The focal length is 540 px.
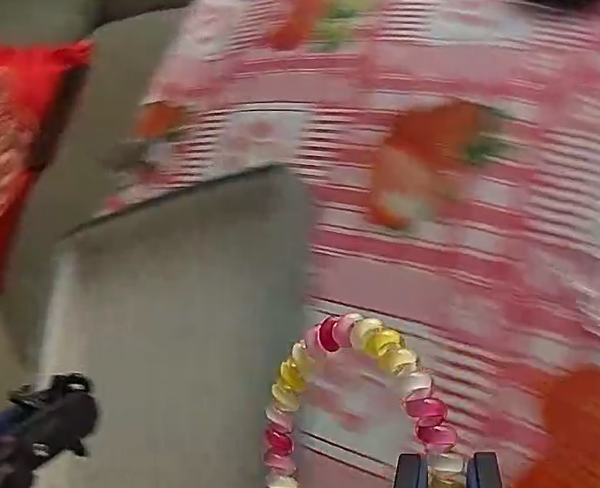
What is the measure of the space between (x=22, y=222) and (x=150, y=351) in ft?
1.694

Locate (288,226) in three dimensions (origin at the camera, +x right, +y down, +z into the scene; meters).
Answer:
(-0.006, -0.009, 0.285)

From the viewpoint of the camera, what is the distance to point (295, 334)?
28.1 cm

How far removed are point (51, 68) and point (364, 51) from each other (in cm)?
66.4

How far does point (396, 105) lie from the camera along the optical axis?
31.4cm

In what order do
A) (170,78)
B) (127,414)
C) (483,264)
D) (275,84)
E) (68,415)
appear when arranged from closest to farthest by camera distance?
(68,415) → (483,264) → (127,414) → (275,84) → (170,78)

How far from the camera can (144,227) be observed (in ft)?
1.204

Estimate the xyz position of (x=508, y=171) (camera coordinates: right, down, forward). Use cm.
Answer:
(10.3, -3.9, 25.9)

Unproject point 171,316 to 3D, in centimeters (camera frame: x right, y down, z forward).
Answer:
(-8.2, 4.2, 33.4)

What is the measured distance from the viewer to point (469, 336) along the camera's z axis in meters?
0.236

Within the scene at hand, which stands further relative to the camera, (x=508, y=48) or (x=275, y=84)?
(x=275, y=84)

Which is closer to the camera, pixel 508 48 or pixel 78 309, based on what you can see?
pixel 508 48

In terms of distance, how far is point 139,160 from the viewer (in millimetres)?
433

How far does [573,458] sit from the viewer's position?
7.52 inches

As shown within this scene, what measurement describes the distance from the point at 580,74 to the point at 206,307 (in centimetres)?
25.1

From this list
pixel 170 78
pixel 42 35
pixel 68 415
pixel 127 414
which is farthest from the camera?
pixel 42 35

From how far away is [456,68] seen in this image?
11.98 inches

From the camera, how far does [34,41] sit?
0.896m

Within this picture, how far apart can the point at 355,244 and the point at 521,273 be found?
0.091 metres

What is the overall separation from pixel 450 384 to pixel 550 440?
0.053 metres

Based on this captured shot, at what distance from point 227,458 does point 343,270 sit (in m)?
0.119

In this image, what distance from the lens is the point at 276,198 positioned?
1.018ft

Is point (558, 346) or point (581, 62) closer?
point (558, 346)
